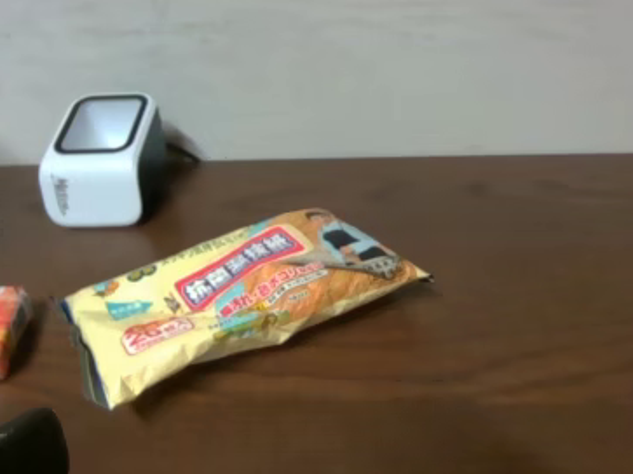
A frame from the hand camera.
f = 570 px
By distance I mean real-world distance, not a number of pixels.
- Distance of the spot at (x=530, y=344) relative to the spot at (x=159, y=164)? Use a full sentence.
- The 3D distance between the spot at (x=159, y=164) and the spot at (x=530, y=344) comes to 15.2 inches.
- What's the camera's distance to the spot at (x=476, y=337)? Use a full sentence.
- From the viewpoint of this photo, the spot at (x=476, y=337) is 14.0 inches away.
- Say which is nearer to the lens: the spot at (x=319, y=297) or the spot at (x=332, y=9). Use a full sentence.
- Of the spot at (x=319, y=297) and the spot at (x=332, y=9), the shallower in depth is the spot at (x=319, y=297).
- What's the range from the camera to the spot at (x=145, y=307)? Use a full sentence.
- Looking through the camera, the spot at (x=145, y=307) is about 14.1 inches away.
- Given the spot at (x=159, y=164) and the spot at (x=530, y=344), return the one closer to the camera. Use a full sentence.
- Between the spot at (x=159, y=164) and the spot at (x=530, y=344), the one more in the foreground is the spot at (x=530, y=344).
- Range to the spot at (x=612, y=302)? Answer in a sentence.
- The distance between the camera and the spot at (x=612, y=302) comes out to 14.8 inches.
